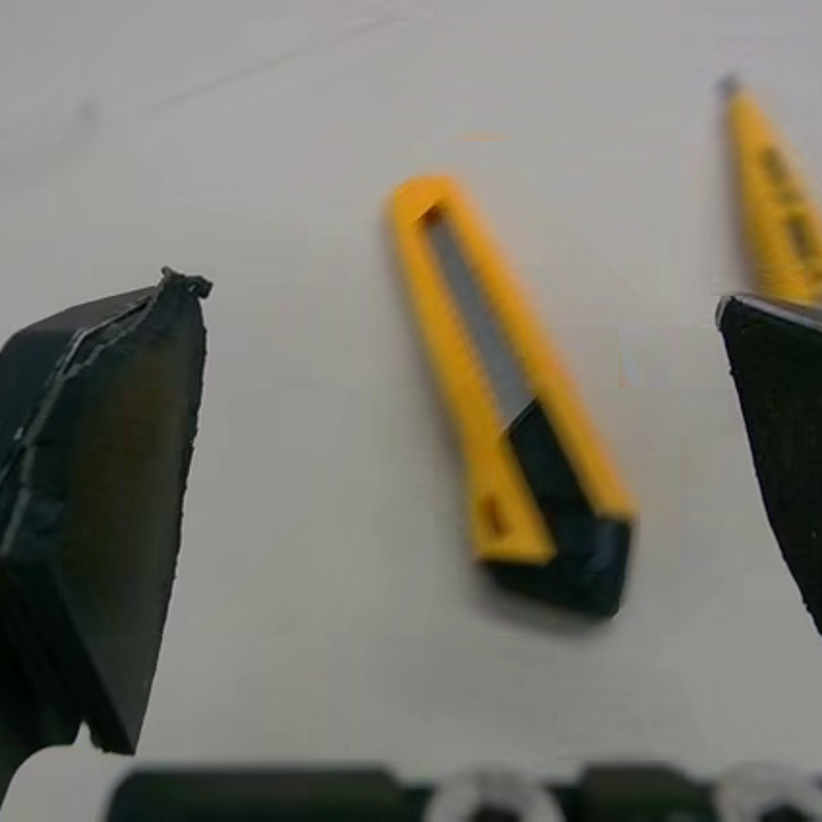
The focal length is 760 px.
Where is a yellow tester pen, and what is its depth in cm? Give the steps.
Position in the image: (788, 215)
Edges: (739, 222), (808, 192)
Apparent span = √((808 - 739)² + (222 - 192)²) = 75 px
Actual span ≈ 2.2 cm
Distance from the camera = focal length · actual span / apparent span = 760 · 2.2 / 75 = 22.3 cm
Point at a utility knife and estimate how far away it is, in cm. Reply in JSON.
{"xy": [511, 399], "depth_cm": 20.1}
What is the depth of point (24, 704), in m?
0.061
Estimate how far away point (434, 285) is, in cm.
23.1
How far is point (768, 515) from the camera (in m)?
0.088
